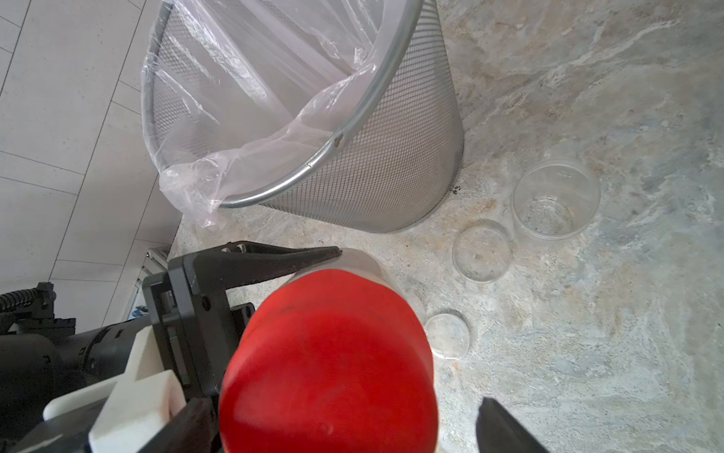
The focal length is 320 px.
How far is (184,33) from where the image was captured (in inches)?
11.95

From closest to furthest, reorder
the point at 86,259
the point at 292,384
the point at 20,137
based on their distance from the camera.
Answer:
the point at 292,384 → the point at 20,137 → the point at 86,259

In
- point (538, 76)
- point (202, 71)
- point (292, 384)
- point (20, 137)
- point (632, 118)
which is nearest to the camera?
point (292, 384)

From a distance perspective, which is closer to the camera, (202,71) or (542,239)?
(202,71)

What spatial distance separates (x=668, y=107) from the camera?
1.176 feet

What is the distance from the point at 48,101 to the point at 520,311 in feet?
2.522

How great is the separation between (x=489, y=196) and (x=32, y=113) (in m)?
0.716

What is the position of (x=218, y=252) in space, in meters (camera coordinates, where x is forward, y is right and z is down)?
(0.173, -0.080, 0.013)

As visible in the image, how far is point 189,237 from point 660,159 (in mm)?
745

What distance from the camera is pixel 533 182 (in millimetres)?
401

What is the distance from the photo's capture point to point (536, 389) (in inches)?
14.50

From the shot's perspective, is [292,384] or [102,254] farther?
[102,254]

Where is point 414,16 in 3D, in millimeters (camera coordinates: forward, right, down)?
(177, 28, -105)

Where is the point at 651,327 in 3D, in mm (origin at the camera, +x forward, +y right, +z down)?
(337, 280, 92)

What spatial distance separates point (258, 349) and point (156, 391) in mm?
50

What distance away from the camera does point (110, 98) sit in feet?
1.860

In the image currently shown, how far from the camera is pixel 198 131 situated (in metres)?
0.303

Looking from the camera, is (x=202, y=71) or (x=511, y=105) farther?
(x=511, y=105)

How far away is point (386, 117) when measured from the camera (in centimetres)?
22.1

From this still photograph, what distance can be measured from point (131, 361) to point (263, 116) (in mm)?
271

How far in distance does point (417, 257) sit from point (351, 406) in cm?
36.8

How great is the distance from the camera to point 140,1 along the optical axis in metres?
0.557

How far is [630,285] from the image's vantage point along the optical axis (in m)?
0.349
